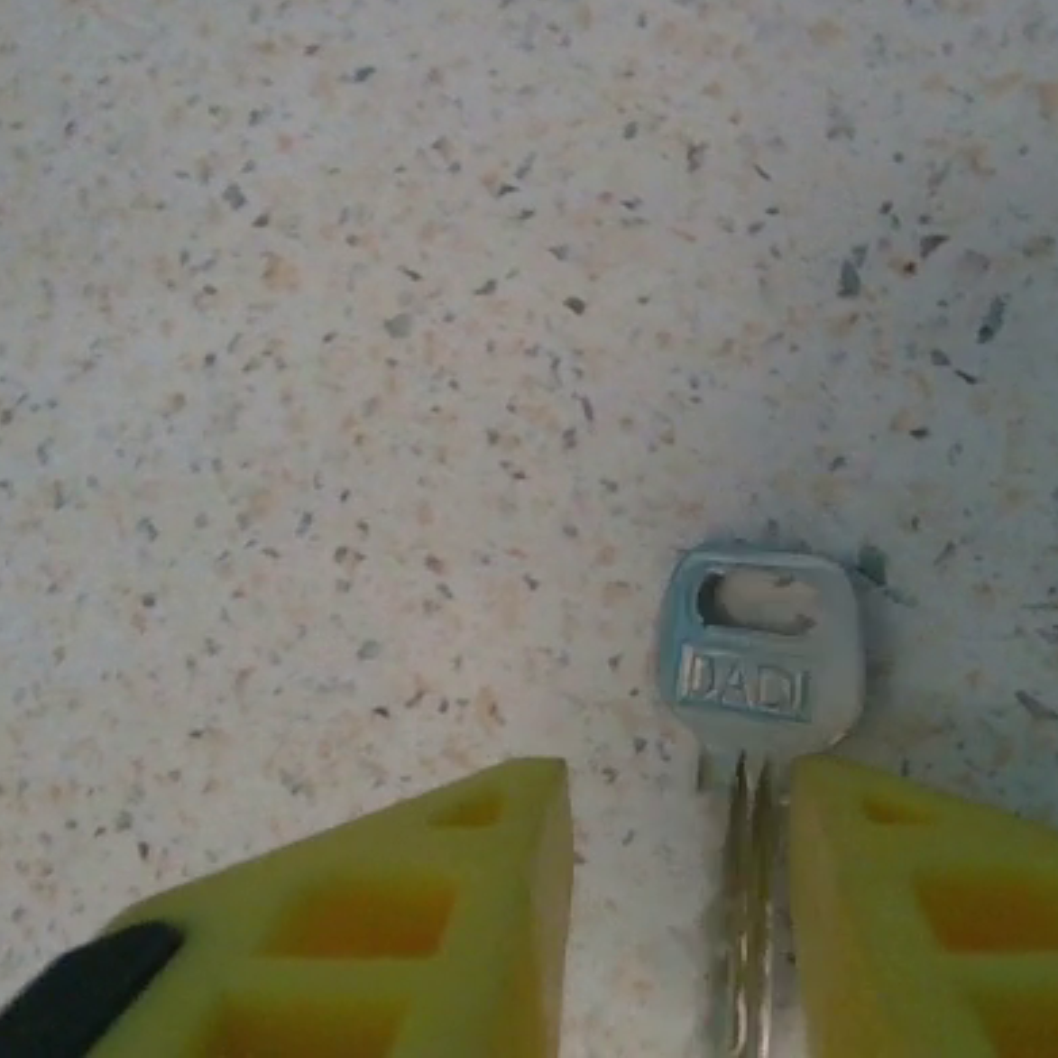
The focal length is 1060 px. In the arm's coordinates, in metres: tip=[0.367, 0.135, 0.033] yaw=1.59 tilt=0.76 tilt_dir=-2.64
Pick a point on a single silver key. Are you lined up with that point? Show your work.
Single silver key: pixel (761, 667)
Where the gripper would land if lowered straight down: (764, 780)
Offset right in the picture ≈ -0.001 m
Offset up in the picture ≈ 0.012 m
Picture right, in the arm's axes = (cos(yaw), sin(yaw)) = (cos(1.59), sin(1.59)) = (-0.019, 1.000)
Picture up, in the arm's axes = (-sin(yaw), cos(yaw)) = (-1.000, -0.019)
Move = offset right · picture right + offset up · picture up = -0.001 · (-0.019, 1.000) + 0.012 · (-1.000, -0.019) = (-0.012, -0.001) m
New position = tip + move = (0.367, 0.135) + (-0.012, -0.001) = (0.355, 0.134) m
Length of the move = √((-0.012)² + (-0.001)²) = 0.012 m
Lined up (within 0.02 m)? 0.012 < 0.02, so yes
